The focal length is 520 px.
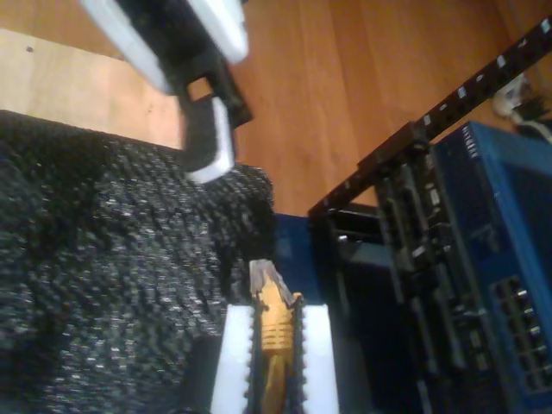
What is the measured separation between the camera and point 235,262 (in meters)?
0.531

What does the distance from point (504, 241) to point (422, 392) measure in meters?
0.148

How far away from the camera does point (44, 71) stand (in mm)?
627

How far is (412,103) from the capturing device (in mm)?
2567

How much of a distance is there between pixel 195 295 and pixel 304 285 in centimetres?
17.6

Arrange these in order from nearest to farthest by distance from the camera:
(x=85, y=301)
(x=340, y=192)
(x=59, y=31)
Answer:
(x=85, y=301) → (x=340, y=192) → (x=59, y=31)

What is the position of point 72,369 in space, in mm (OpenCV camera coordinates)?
(-165, 129, 415)

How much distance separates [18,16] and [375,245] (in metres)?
1.466

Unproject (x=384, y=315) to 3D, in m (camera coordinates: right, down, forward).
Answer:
(0.120, 0.130, 0.621)

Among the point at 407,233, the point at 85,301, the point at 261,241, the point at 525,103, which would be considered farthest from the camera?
the point at 525,103

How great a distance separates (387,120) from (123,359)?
212.3 centimetres

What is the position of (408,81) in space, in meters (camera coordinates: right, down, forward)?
(0.628, -0.618, 2.633)

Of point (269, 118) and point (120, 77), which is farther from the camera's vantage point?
point (269, 118)

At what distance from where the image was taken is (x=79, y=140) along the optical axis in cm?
49.5

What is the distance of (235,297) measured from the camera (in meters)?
0.515

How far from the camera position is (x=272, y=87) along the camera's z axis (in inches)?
82.35

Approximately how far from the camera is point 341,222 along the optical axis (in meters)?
0.656

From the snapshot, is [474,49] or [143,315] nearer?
[143,315]

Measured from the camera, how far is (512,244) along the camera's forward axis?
41.4 cm

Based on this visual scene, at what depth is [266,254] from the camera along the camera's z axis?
0.557 metres

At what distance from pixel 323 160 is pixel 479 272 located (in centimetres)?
164.9

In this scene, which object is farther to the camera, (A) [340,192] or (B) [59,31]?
(B) [59,31]

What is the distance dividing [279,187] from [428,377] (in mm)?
1458
